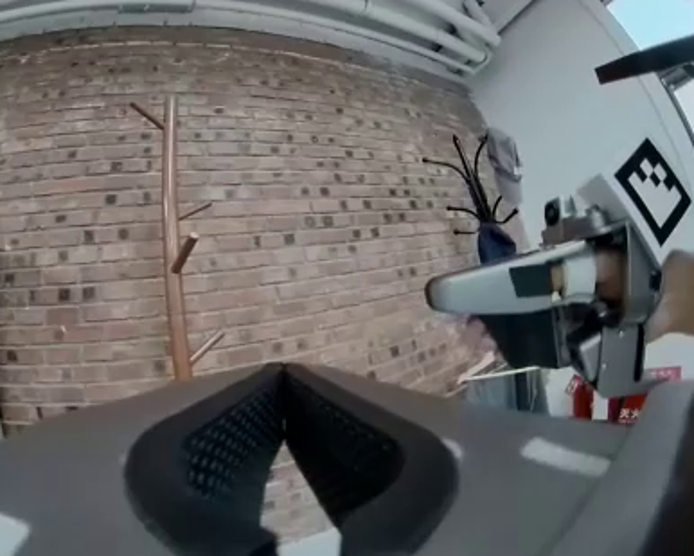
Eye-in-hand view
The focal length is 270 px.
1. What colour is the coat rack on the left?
The coat rack on the left is brown.
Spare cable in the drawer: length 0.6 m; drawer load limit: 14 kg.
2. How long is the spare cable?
0.6 m
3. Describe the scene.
A dark gripper in the foreground faces a brick wall with a wooden coat rack standing on the left. On the right there is a black coat rack with items hanging on it, and another gripper-like device near a black-and-white square marker. White pipes run along the top of the wall.
4. Depth of the black branching hook at (480, 198) from the viewer?
1.027 m.
5. Please report the distance between the lens and the spot at pixel (202, 58).
0.795 m.
6. If I'm looking through this camera, how far away is the spot at pixel (274, 74)?
0.957 m.
